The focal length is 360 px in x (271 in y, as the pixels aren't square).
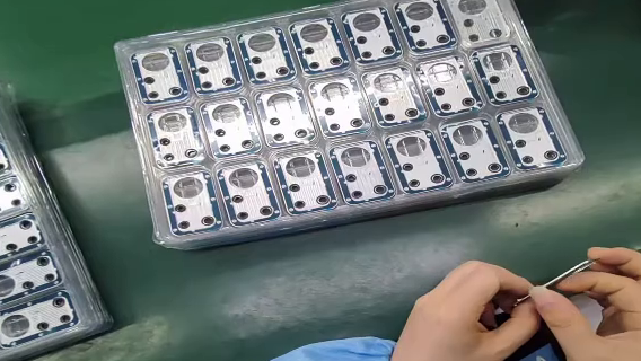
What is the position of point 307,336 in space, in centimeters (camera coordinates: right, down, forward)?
(-1.4, 15.7, 25.4)

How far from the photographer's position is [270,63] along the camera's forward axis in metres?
0.355

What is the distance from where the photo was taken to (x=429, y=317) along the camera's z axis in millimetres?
186

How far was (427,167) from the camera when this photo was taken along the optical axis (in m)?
0.281

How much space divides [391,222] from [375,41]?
19.4 centimetres

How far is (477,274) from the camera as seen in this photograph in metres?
0.190

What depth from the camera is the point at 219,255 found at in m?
0.298

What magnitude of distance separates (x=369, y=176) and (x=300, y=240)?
8.5 centimetres

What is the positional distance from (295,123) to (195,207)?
11.6 cm

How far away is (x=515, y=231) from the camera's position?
26.8 centimetres

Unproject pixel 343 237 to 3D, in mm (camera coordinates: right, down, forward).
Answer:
(17, 58, 287)

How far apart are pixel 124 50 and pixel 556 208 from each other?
0.386m

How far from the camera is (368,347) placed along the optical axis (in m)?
0.215

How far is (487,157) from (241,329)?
26.0 cm

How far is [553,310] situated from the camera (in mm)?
168

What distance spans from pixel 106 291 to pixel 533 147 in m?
0.365

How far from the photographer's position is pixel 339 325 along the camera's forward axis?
0.254 metres

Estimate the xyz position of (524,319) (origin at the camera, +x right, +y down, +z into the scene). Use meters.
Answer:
(0.123, 0.106, 0.183)
